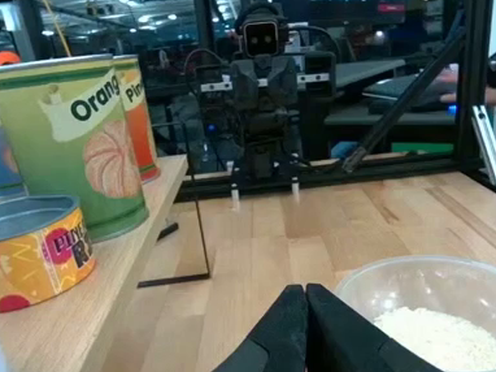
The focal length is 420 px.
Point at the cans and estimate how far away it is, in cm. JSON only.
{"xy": [83, 143], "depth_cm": 22.4}
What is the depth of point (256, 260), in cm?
51.7
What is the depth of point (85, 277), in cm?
19.9
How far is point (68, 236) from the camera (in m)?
0.19
